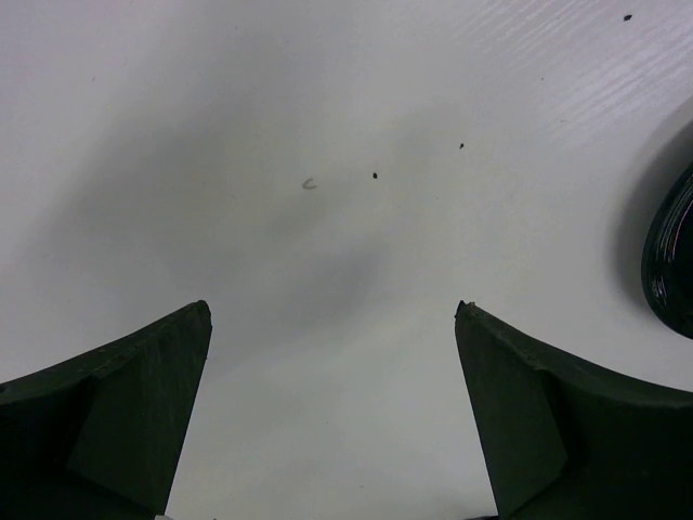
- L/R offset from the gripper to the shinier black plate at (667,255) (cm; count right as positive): 15.9
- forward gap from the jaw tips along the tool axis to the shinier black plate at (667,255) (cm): 4.8
